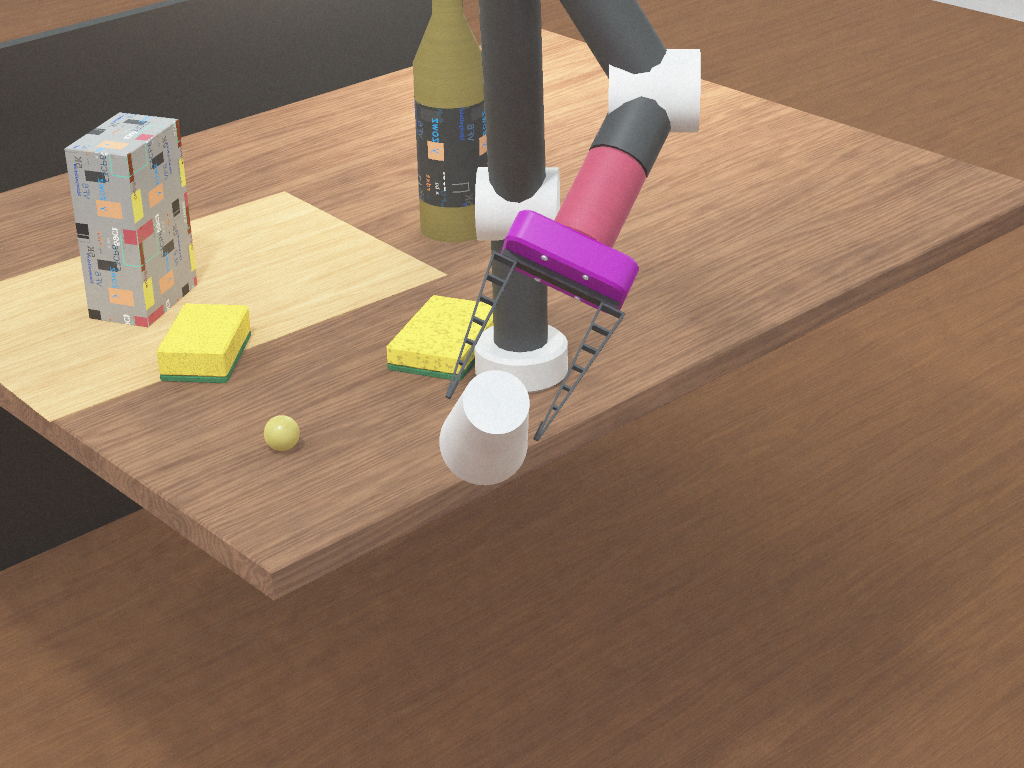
Prompt: Check whether the distance from the camera to the box at (132, 218) is below 14 feet. Answer yes or no.
Response: yes

Prompt: Check whether the distance from the camera to the cup at (487, 429) is below 10 feet. Answer yes or no.
Response: yes

Prompt: Check whether the distance from the camera to the ball at (281, 433) is below 2 feet. Answer yes or no.
Response: no

Prompt: Check whether the distance from the camera to the sponge at (437, 338) is below 3 feet. Answer yes or no.
Response: no

Prompt: Check whether the distance from the camera to the surface at (958, 53) is below 20 feet. Answer yes or no.
Response: yes

Prompt: Check whether the distance from the camera to the surface at (629, 119) is below 3 feet. Answer yes or no.
Response: no

